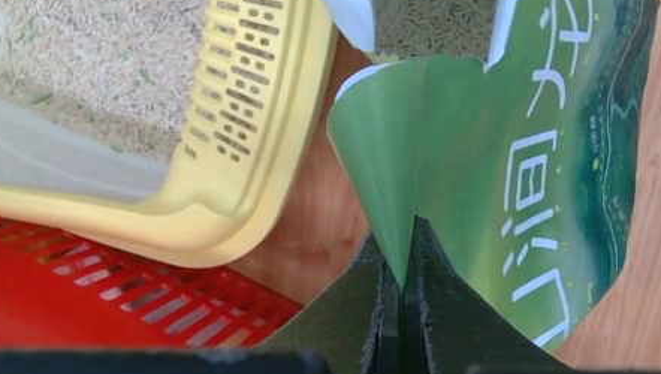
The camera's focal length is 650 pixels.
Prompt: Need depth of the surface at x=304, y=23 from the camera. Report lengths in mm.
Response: 329 mm

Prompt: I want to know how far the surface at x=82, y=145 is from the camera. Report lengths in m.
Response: 0.506 m

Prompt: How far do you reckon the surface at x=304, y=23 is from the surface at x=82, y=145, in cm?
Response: 25.1 cm

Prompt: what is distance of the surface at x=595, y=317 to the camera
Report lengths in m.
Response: 0.396 m

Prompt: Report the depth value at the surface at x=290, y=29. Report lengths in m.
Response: 0.329 m

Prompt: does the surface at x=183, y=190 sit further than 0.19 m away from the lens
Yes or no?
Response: Yes

